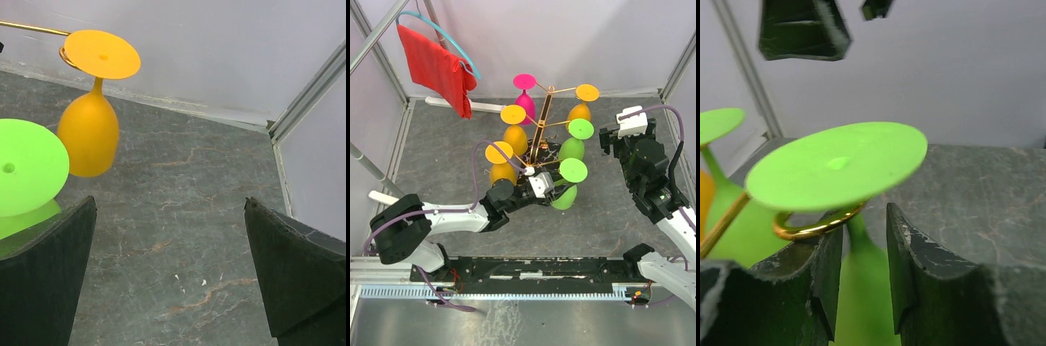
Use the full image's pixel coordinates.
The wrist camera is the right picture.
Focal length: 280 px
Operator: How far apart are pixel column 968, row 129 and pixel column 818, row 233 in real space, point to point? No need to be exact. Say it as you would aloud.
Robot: Sixty-two centimetres.
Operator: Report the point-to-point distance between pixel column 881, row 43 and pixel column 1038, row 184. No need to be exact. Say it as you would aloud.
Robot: Forty-one centimetres.
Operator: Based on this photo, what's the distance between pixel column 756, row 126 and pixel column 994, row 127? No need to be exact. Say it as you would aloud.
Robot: Sixty-four centimetres.
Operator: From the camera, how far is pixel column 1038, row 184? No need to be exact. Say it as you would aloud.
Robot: Forty-eight centimetres.
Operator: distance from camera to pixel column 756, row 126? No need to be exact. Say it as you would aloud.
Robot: Eighty-one centimetres.
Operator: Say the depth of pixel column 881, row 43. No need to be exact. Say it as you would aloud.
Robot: Sixty centimetres.
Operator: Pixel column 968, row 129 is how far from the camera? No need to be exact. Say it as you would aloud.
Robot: Sixty-five centimetres.
